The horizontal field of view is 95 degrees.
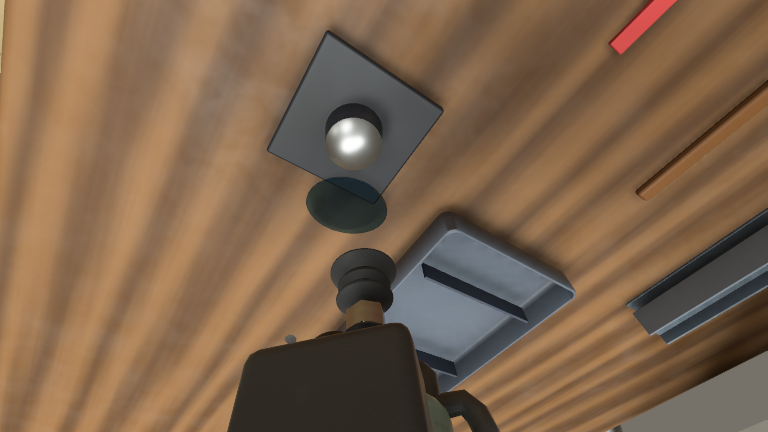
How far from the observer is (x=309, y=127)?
237 mm

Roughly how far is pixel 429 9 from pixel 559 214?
20.4 cm

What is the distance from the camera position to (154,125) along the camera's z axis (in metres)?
0.24

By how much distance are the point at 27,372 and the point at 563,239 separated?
587mm

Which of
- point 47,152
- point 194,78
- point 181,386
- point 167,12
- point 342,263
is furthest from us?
point 181,386

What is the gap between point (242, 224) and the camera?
0.966 ft

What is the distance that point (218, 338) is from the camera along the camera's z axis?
38.0 centimetres

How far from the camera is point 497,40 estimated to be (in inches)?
8.86

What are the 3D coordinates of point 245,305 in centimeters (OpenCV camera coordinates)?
(-13.9, 9.0, 35.2)

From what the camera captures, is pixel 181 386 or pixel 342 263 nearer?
pixel 342 263

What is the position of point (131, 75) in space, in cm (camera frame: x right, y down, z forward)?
(-15.9, -8.9, 22.2)

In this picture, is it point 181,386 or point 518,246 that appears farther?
point 181,386

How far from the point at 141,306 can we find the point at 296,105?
0.27 metres

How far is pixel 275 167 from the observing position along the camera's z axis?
26.6 centimetres

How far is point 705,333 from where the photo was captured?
442 mm

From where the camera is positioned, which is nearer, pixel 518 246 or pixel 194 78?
pixel 194 78

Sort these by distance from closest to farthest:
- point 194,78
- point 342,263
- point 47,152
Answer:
point 342,263 < point 194,78 < point 47,152

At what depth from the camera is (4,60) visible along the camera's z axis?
0.21 metres

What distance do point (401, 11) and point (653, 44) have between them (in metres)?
0.17

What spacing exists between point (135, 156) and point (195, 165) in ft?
0.13

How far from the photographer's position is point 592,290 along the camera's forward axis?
37.7cm

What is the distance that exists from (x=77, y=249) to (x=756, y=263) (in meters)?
0.59

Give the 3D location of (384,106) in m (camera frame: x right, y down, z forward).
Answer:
(0.000, -0.072, 0.233)
